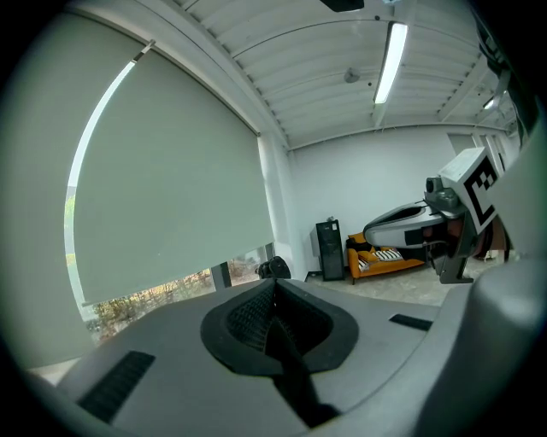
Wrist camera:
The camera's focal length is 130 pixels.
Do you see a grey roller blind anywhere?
Yes
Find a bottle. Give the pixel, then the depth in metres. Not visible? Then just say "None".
None
